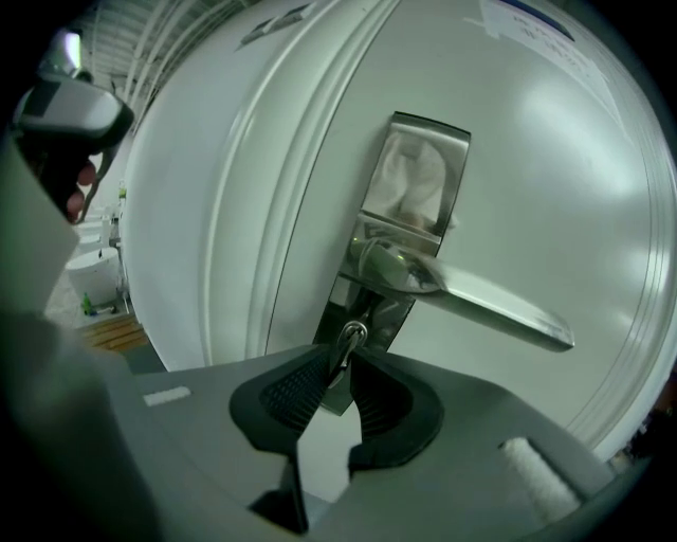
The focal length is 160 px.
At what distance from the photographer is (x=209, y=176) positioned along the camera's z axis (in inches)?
7.03

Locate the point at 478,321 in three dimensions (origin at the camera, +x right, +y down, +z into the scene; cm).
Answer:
(11.9, 4.5, 10.9)

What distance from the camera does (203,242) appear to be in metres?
0.193

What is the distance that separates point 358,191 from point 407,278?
7.9 centimetres

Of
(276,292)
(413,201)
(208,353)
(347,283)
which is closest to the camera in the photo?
(413,201)

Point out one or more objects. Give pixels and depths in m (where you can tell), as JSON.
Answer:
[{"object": "metal key", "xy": [349, 338]}, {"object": "steel lock plate", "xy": [418, 181], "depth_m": 0.100}, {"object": "lever handle", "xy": [476, 297], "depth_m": 0.101}]

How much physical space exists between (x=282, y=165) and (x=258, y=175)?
2.8 centimetres

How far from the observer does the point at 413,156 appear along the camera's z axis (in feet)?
0.319

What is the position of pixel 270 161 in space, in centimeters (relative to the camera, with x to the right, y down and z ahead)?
(-7.0, -10.7, 13.3)

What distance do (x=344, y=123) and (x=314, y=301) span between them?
169mm

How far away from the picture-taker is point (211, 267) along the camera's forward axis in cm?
16.5

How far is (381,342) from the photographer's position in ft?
0.425

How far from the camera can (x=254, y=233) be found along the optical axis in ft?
0.498

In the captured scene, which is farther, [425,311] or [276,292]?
[276,292]

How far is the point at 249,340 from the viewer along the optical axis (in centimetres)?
18.6

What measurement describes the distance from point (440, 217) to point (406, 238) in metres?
0.029

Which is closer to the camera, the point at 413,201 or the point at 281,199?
the point at 413,201

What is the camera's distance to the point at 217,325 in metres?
0.186
